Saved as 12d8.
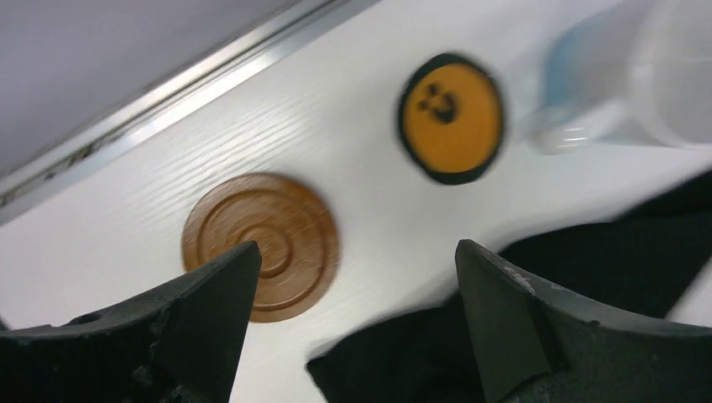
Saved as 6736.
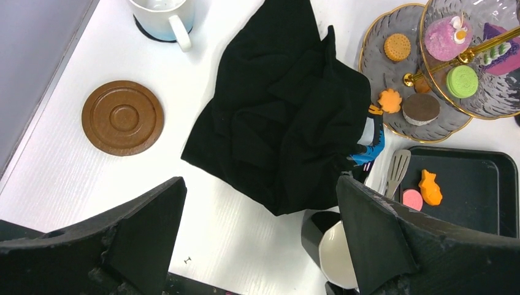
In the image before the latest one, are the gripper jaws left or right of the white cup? Left
